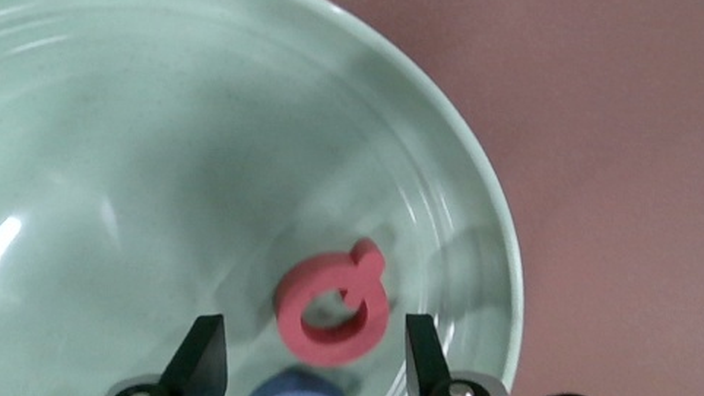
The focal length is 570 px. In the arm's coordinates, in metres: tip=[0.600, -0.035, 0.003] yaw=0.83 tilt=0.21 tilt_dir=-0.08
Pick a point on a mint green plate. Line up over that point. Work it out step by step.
Mint green plate: at (129, 129)
Spot straight below the gripper: (313, 341)
Error right in the picture ≈ -0.045 m
Error up in the picture ≈ 0.065 m
Picture right, in the arm's axes = (cos(yaw), sin(yaw)) = (cos(0.83), sin(0.83)) = (0.675, 0.738)
Picture up, in the arm's axes = (-sin(yaw), cos(yaw)) = (-0.738, 0.675)
Move = error right × picture right + error up × picture up = -0.045 × (0.675, 0.738) + 0.065 × (-0.738, 0.675) = (-0.078, 0.011) m
New position = tip + move = (0.600, -0.035) + (-0.078, 0.011) = (0.522, -0.024) m
Distance to move = √((-0.078)² + 0.011²) = 0.079 m
Lined up already (within 0.02 m)? 0.079 ≥ 0.02, so no
